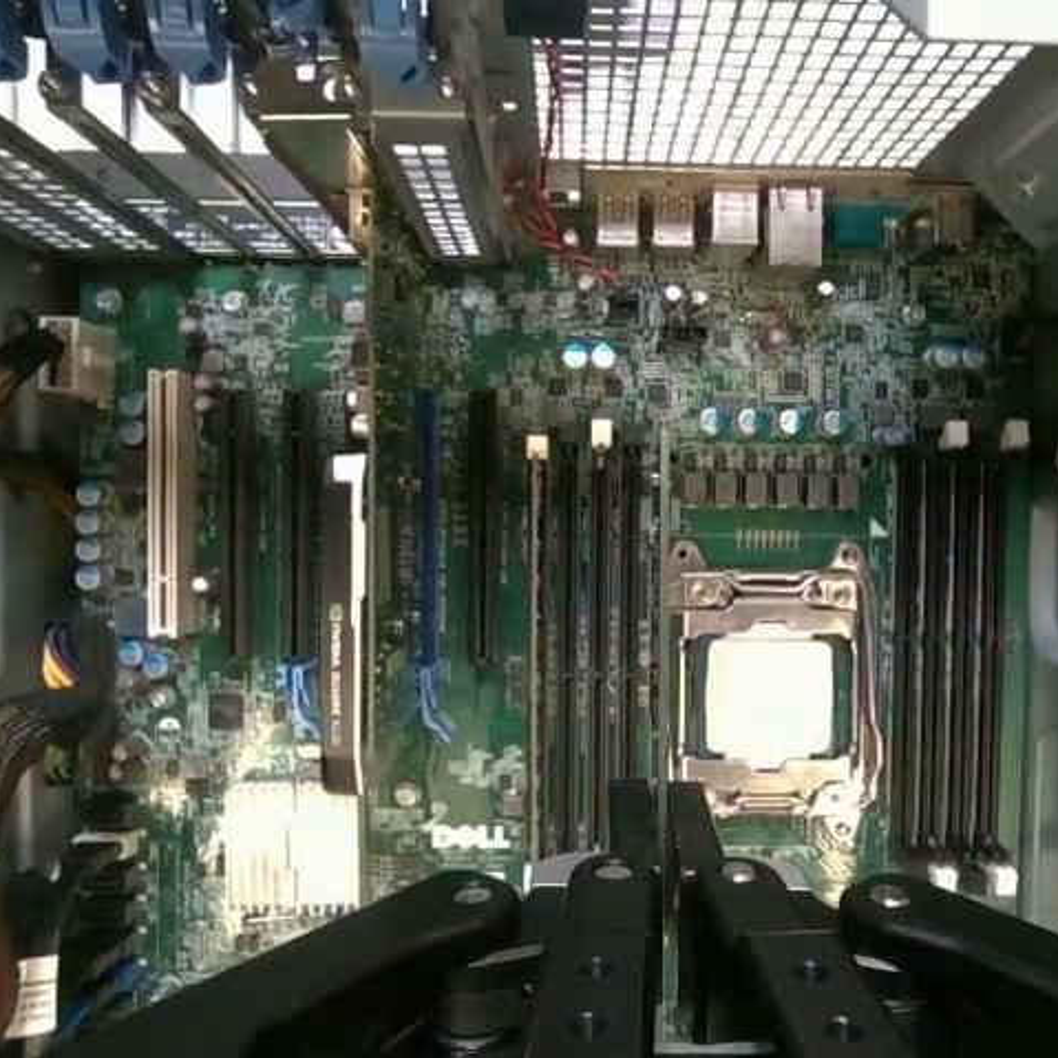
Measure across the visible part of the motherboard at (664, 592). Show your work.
Actual size ~ 31.9 cm
Edges: (84, 617), (1024, 577)
Apparent size = sqrt((1024 - 84)**2 + (617 - 577)**2) = 941 px
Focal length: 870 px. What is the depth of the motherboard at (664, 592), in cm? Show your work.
Distance = focal length * actual size / apparent size = 870 * 31.9 / 941 = 29.5 cm
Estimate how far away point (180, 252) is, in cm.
28.0
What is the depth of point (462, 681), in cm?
29.5
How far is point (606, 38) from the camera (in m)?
0.186
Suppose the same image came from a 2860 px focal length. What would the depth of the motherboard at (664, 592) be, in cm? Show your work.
Distance = focal length * actual size / apparent size = 2860 * 31.9 / 941 = 97.0 cm
